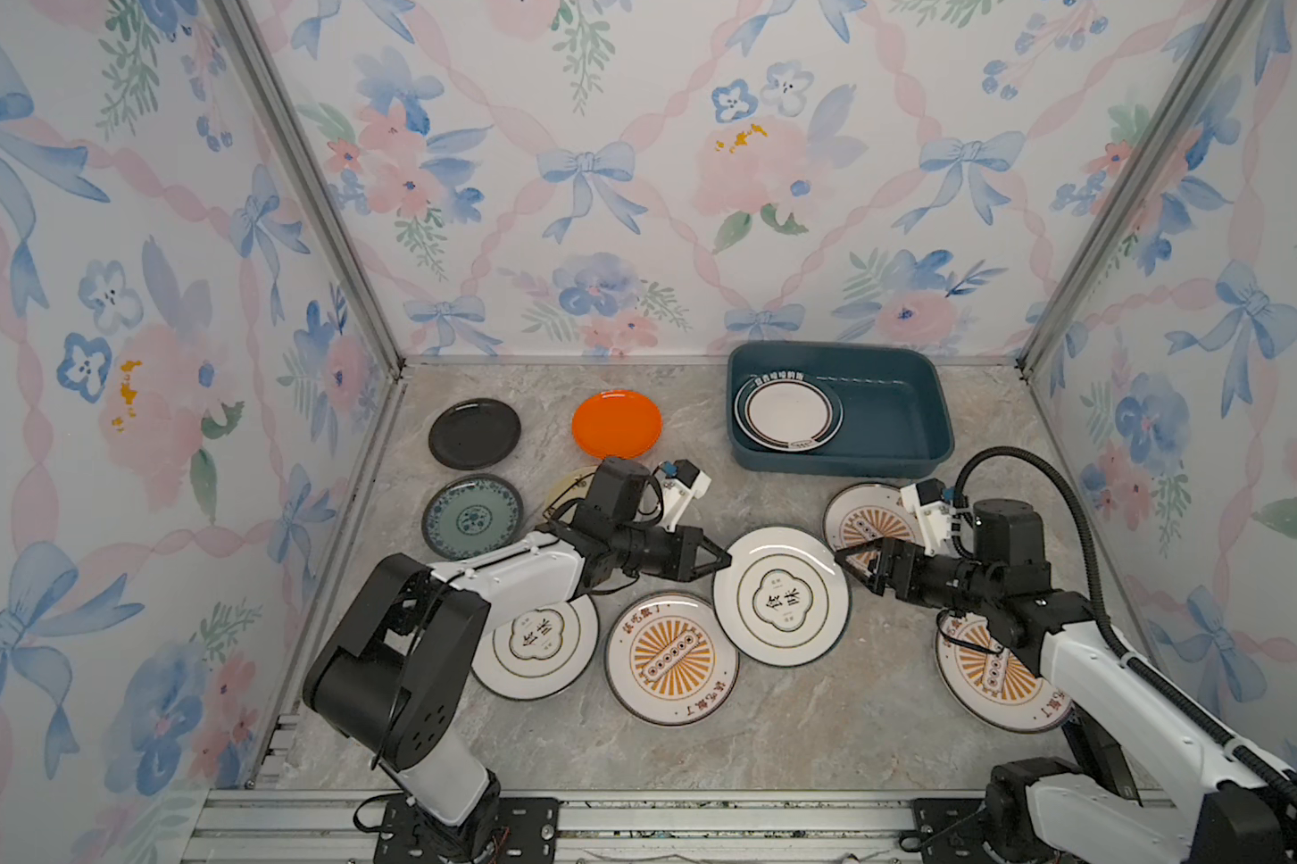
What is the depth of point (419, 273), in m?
1.121
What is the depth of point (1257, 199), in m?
0.791
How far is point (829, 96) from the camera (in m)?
0.910
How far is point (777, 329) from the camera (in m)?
1.221
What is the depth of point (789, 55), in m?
0.869
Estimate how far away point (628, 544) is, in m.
0.767
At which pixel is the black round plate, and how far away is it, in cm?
(470, 433), 112.2 cm
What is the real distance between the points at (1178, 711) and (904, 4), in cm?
81.3
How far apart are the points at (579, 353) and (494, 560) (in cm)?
73.9
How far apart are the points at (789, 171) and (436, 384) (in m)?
0.704
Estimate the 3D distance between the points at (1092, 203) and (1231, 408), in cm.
38.1
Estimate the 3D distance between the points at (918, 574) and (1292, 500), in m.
0.416
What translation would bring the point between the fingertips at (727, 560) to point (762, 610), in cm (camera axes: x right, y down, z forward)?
4.3, 6.2, -1.6
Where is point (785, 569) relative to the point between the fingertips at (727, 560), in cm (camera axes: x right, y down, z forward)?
7.7, 1.3, 0.9
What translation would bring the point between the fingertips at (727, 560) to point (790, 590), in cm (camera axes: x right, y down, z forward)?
8.0, 3.8, -0.4
